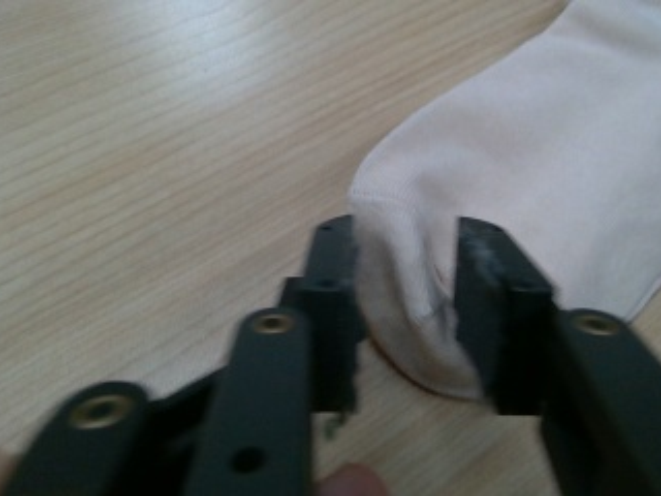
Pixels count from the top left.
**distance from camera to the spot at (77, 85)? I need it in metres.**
I'd estimate 0.16 metres.

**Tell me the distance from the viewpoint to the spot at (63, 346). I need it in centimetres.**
That's 12 centimetres.

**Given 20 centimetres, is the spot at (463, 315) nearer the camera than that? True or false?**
true

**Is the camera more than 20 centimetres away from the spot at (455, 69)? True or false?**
false

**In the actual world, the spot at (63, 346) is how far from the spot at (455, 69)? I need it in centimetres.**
15 centimetres

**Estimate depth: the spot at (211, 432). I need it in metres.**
0.05 metres or so.

